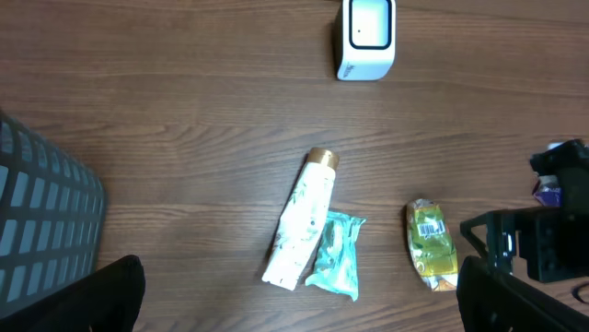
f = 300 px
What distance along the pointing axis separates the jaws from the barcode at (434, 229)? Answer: 28 cm
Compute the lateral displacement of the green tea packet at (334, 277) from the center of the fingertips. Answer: 5 cm to the right
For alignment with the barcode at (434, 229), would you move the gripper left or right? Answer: right
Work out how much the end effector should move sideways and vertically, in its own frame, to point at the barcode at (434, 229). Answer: 20 cm to the right and 20 cm down
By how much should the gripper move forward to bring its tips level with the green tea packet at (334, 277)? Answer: 24 cm
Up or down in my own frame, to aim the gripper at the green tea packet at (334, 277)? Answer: down
